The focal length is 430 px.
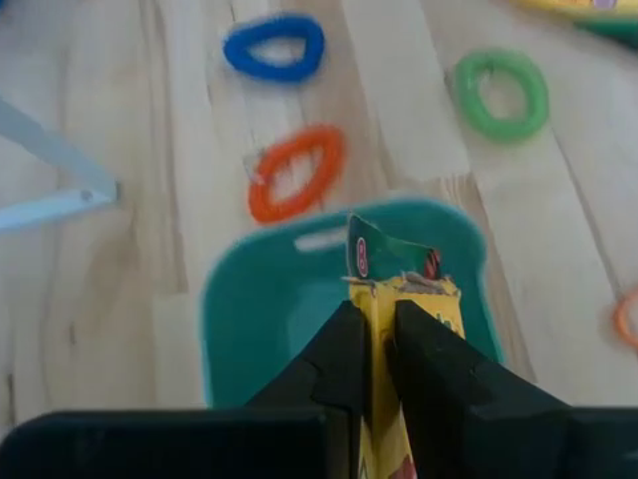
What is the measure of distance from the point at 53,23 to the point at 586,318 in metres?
0.370

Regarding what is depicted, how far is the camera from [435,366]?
0.229 ft

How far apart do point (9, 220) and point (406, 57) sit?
247 millimetres

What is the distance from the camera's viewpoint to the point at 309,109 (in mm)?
243

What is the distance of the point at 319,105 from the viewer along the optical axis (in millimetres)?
242

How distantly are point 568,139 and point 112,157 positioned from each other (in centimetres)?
25.2

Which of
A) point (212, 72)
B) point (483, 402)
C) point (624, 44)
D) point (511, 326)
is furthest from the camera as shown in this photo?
point (212, 72)

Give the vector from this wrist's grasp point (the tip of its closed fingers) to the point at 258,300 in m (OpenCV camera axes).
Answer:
(-0.043, 0.008, 0.091)

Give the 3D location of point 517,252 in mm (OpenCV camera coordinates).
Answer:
(94, 6, 198)

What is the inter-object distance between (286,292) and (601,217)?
0.153 meters

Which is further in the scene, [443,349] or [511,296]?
[511,296]

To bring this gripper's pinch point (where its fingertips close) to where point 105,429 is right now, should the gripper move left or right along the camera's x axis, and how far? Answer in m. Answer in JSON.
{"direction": "left", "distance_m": 0.033}

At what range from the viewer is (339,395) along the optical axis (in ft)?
0.200

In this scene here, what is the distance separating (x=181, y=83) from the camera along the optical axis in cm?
26.6

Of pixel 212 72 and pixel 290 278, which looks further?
pixel 212 72

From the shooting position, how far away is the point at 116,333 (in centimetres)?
22.6

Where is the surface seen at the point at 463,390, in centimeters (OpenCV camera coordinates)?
(2.1, 2.2, 6.1)

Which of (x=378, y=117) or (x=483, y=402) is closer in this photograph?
(x=483, y=402)

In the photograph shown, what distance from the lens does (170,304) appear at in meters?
0.225

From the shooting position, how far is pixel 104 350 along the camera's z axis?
0.225 metres

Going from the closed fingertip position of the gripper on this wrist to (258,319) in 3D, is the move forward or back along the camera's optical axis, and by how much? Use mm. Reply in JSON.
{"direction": "forward", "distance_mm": 90}

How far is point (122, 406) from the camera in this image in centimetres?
21.4

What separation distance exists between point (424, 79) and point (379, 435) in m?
0.200

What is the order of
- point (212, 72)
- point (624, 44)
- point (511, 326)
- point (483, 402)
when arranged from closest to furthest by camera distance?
point (483, 402) < point (511, 326) < point (624, 44) < point (212, 72)

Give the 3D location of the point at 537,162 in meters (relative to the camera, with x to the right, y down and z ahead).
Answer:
(0.109, -0.038, 0.208)

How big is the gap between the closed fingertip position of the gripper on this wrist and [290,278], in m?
0.101

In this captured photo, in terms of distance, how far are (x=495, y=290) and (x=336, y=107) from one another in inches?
5.07
